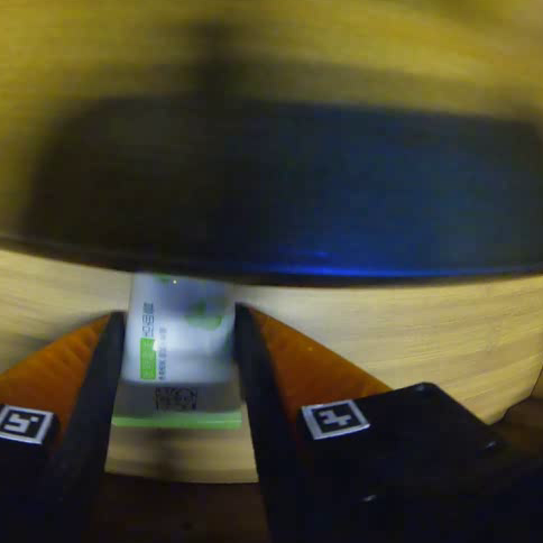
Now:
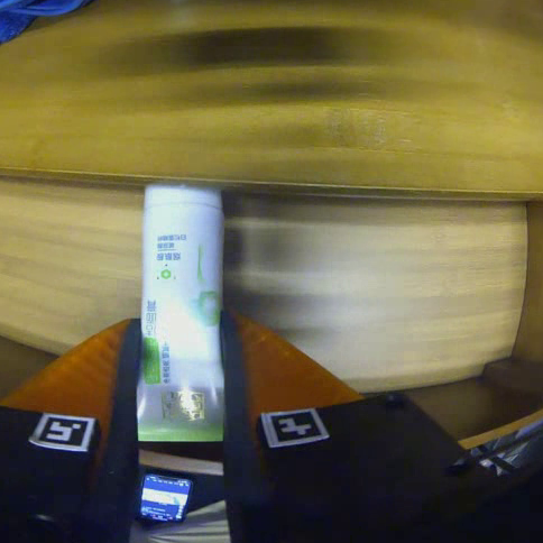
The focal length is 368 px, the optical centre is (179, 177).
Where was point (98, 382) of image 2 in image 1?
on the gripper
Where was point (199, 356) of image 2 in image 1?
moved
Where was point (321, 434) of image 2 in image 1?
on the gripper
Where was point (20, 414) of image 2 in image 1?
on the gripper
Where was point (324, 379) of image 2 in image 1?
on the gripper
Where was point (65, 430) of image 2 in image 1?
on the gripper
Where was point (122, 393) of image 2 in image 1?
on the gripper
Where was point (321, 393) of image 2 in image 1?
on the gripper
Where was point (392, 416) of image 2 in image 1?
on the gripper
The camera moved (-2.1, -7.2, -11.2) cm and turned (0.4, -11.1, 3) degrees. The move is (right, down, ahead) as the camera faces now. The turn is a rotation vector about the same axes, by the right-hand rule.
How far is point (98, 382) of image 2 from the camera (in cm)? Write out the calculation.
Match in image 1: it moves with the camera, so can't triangulate
Depth by eye ≈ 9.0 cm
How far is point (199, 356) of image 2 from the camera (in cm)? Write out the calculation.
Match in image 1: it moved, so can't triangulate
Depth by eye ≈ 11.6 cm
